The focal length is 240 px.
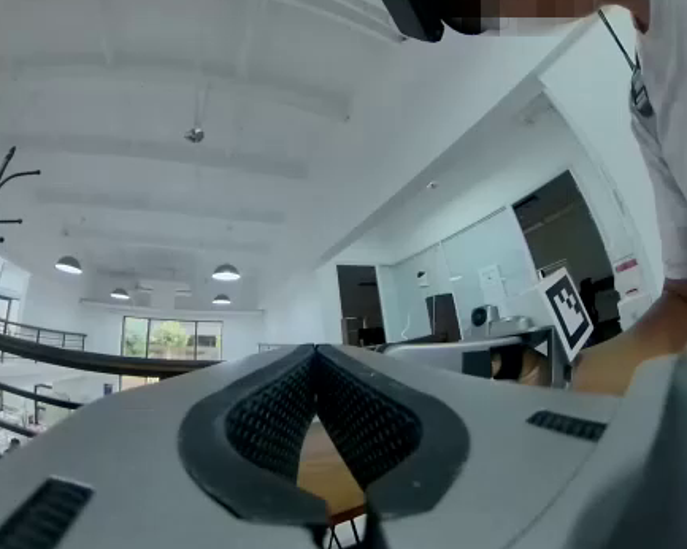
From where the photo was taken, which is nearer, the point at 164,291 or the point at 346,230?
the point at 346,230

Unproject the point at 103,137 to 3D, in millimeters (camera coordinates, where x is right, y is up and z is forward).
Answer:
(-3689, 1992, 2230)

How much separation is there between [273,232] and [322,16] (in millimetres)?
4907

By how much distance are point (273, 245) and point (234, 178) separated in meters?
2.873

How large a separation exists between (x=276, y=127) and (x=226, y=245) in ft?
13.546

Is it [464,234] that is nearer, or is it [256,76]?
[256,76]

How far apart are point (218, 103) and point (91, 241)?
5.788 m

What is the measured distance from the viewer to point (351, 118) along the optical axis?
9.169ft

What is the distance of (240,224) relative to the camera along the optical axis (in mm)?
5314

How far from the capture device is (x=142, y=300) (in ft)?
20.182

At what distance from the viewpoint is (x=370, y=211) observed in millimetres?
2609

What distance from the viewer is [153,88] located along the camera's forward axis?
1740 mm

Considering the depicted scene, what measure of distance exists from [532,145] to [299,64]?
3375 mm

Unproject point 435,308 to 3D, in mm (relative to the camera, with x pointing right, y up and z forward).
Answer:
(717, -276, 1862)

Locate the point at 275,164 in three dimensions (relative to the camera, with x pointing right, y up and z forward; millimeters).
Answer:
(-1171, 1905, 3743)

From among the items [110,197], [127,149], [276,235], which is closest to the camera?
[127,149]

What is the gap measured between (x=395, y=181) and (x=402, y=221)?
9.536 feet

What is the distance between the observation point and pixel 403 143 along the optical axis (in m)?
2.064

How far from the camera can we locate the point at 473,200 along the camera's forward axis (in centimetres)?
361.2

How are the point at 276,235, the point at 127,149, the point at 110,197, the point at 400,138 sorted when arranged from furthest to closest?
the point at 276,235
the point at 110,197
the point at 127,149
the point at 400,138

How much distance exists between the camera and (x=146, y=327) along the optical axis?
6.651 m

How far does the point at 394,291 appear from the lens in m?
5.320

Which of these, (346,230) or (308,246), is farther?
(308,246)
